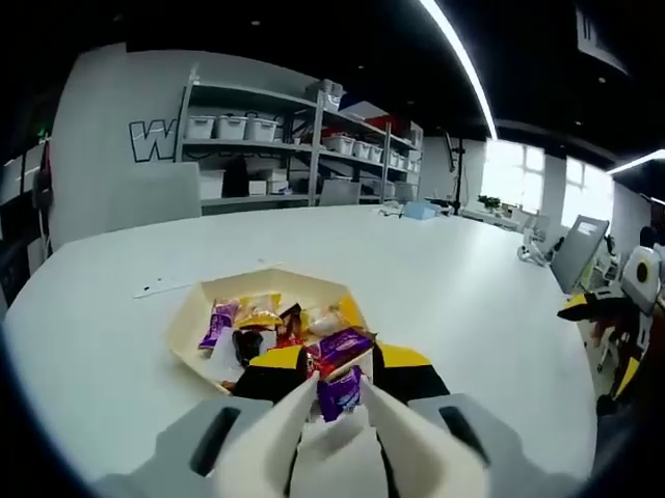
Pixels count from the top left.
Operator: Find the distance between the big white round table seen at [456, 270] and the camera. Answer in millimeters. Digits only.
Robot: 443
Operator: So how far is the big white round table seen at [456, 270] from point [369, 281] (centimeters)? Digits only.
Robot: 23.0
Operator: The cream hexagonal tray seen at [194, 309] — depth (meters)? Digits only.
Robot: 0.201
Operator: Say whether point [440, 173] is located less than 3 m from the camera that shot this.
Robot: no
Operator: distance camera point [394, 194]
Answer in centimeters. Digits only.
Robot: 343.5
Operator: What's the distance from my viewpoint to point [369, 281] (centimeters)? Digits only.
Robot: 36.3
